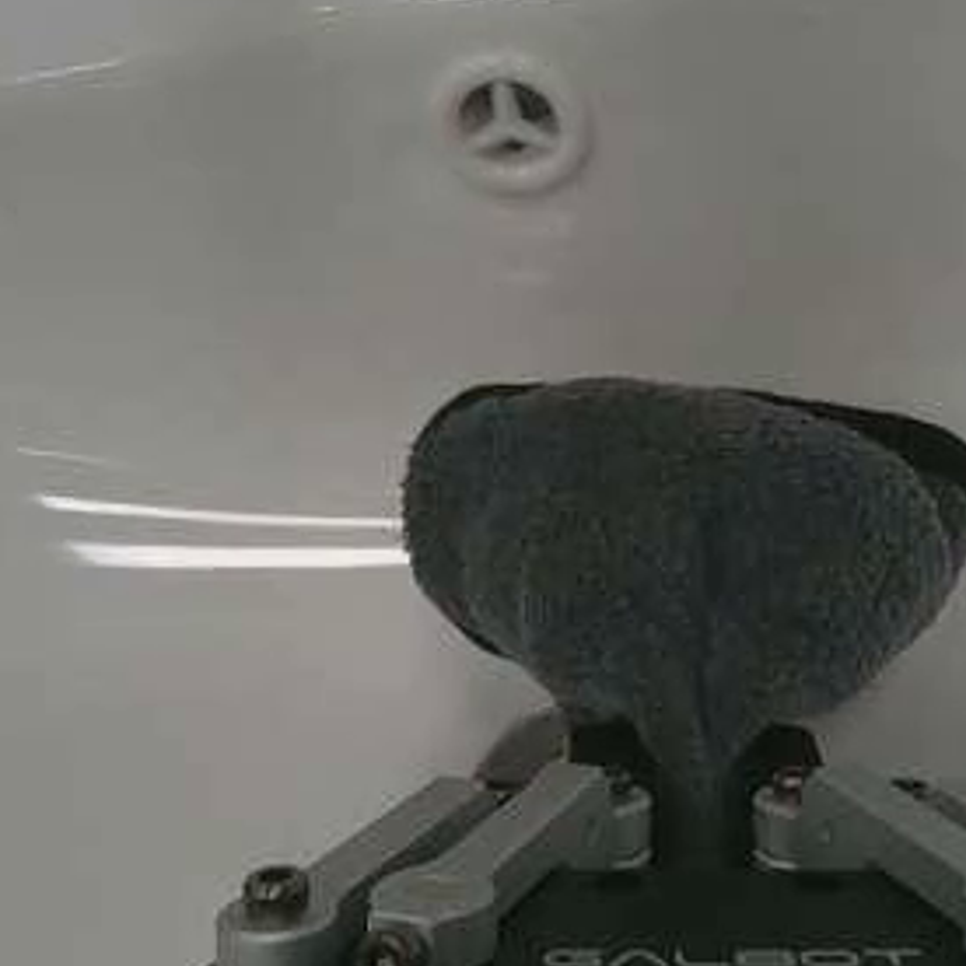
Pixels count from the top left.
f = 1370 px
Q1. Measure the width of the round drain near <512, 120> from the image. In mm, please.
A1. Around 25 millimetres.

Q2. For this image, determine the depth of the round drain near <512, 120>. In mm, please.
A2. Around 252 millimetres.

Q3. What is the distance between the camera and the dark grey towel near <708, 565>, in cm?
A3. Around 17 centimetres.

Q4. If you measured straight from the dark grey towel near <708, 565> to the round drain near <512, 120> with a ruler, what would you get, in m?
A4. Around 0.12 metres.

